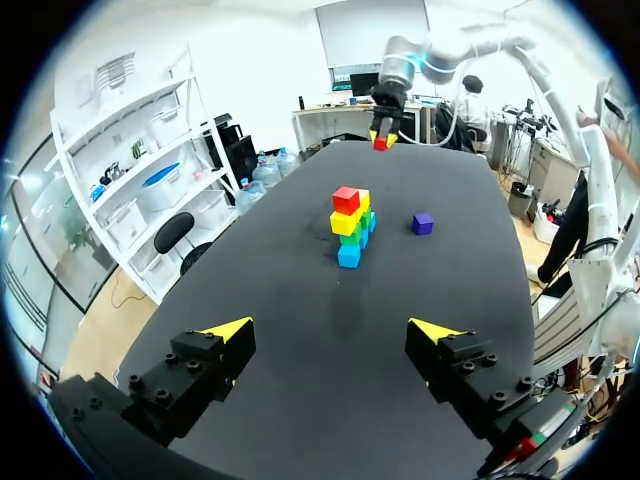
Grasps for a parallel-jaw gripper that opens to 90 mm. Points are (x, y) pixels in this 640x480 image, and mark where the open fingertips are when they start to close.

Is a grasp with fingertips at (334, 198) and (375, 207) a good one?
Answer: Yes

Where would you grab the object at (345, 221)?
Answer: [[329, 202], [374, 208]]

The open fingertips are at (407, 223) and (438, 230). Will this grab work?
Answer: Yes

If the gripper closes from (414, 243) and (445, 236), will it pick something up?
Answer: No

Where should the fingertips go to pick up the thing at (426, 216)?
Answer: [[409, 229], [434, 226]]

